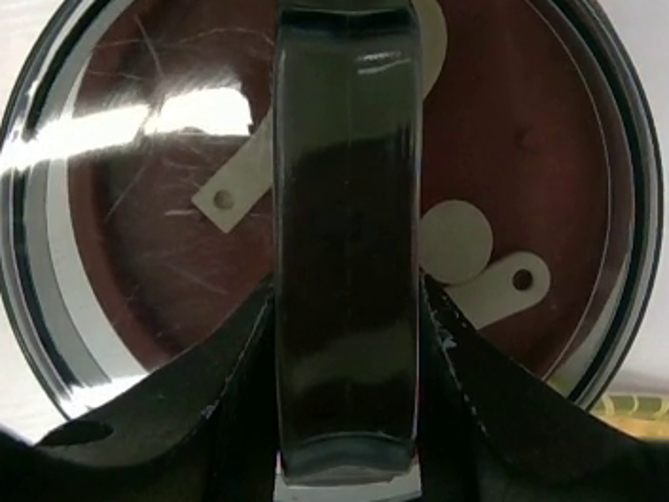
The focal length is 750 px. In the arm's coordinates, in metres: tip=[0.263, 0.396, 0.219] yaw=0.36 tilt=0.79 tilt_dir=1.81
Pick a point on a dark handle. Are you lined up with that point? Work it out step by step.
Dark handle: pixel (347, 69)
Going straight down, the gripper lands at: (347, 285)
Offset right in the picture ≈ -0.004 m
Offset up in the picture ≈ 0.040 m
Picture right, in the arm's axes = (cos(yaw), sin(yaw)) = (cos(0.36), sin(0.36)) = (0.936, 0.352)
Picture up, in the arm's axes = (-sin(yaw), cos(yaw)) = (-0.352, 0.936)
Move = offset right · picture right + offset up · picture up = -0.004 · (0.936, 0.352) + 0.040 · (-0.352, 0.936) = (-0.018, 0.036) m
Target = tip + move = (0.263, 0.396) + (-0.018, 0.036) = (0.245, 0.432) m
Distance to move = √((-0.018)² + 0.036²) = 0.040 m
Lined up (within 0.02 m)? 0.040 ≥ 0.02, so no
